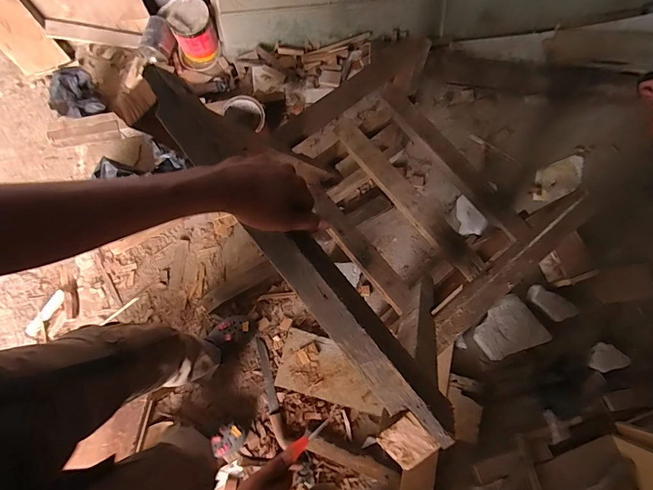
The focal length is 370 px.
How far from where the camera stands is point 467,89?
1.446 metres

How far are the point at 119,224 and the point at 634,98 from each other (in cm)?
188.8

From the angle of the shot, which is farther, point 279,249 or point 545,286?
point 545,286

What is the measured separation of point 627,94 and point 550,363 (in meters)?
1.116

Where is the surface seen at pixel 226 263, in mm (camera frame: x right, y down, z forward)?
(-352, 65, 1296)

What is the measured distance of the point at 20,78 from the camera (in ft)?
4.763

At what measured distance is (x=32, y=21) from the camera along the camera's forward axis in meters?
1.294

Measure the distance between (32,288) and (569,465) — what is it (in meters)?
1.872

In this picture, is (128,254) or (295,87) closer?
(128,254)

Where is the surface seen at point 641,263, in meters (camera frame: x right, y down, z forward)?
(1.146, 0.067, 1.336)

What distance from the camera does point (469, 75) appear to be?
1457 mm

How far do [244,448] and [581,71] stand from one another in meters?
1.872

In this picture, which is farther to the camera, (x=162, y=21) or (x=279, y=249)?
(x=162, y=21)

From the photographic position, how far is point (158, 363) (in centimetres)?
74.0

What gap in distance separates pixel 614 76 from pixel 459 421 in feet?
4.813

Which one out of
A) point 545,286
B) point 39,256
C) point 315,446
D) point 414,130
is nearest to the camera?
point 39,256

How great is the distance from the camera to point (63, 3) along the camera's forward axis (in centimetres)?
131.4

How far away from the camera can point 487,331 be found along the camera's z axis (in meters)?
1.206

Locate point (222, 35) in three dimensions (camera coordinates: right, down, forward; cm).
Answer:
(-40.0, -80.3, 141.1)

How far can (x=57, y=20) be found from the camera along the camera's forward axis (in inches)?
53.89

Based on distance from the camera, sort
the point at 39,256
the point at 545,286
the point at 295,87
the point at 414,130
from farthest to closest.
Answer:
the point at 295,87, the point at 545,286, the point at 414,130, the point at 39,256

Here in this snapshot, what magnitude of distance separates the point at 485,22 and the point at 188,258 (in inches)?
58.33

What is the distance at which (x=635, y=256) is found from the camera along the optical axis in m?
1.357
